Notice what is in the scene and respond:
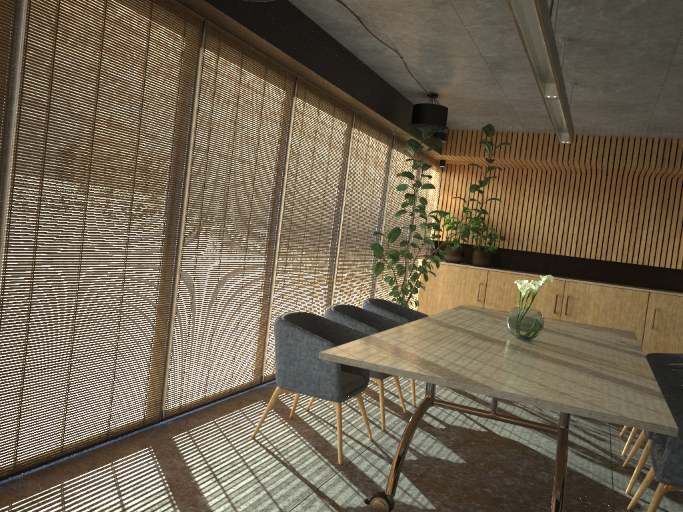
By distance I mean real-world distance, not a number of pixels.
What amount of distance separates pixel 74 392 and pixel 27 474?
1.70 ft

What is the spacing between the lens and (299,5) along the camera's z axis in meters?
5.05

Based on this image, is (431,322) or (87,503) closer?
(87,503)

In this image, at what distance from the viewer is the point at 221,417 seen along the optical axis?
4.84m

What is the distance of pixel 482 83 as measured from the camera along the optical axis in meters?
6.81

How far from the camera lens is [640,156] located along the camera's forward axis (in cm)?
867

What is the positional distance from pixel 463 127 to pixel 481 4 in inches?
196

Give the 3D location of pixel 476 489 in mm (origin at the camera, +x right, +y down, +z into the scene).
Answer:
(917, 1583, 4017)

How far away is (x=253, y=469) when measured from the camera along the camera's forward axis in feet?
12.8

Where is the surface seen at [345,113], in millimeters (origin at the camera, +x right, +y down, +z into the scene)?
(42, -1652, 6830)

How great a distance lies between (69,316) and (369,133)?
487 centimetres

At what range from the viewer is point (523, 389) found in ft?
10.1

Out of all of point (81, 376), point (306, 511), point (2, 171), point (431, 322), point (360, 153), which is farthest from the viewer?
point (360, 153)

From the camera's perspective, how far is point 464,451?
4.72 m

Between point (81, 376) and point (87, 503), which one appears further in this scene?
point (81, 376)

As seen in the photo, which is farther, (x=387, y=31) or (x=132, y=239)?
(x=387, y=31)

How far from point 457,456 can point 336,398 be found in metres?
1.15

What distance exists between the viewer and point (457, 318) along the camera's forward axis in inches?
222

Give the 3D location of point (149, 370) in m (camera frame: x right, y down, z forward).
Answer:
(-1.41, 0.84, 4.32)

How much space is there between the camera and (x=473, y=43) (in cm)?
549

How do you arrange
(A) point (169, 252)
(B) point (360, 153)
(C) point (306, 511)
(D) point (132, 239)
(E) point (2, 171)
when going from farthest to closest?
(B) point (360, 153) → (A) point (169, 252) → (D) point (132, 239) → (C) point (306, 511) → (E) point (2, 171)

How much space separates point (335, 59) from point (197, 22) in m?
1.87

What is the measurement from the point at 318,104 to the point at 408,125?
5.92 feet
